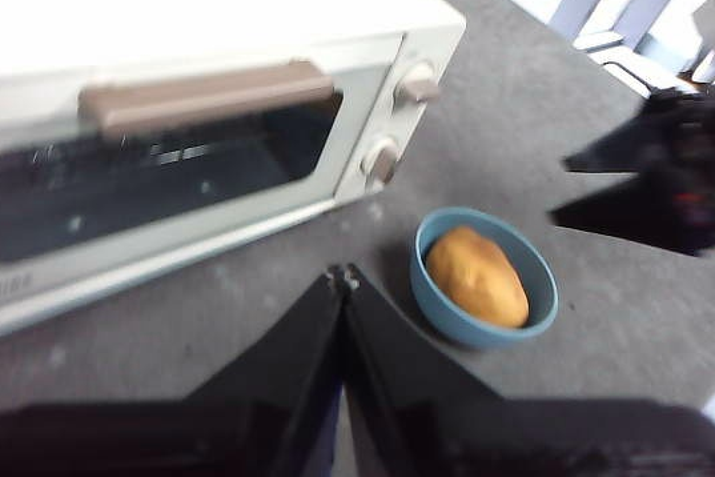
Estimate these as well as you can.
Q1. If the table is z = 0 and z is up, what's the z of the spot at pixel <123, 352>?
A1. roughly 0 mm

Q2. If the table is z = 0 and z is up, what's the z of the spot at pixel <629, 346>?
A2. roughly 0 mm

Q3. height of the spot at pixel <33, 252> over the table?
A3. roughly 79 mm

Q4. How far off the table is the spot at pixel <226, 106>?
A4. roughly 195 mm

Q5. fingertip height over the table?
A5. roughly 287 mm

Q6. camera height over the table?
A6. roughly 384 mm

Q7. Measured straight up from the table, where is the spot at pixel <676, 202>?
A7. roughly 199 mm

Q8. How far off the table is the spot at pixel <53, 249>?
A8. roughly 76 mm

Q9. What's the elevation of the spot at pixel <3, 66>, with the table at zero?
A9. roughly 212 mm

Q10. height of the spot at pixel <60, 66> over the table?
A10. roughly 210 mm

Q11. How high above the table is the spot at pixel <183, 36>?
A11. roughly 212 mm

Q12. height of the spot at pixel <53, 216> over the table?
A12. roughly 106 mm

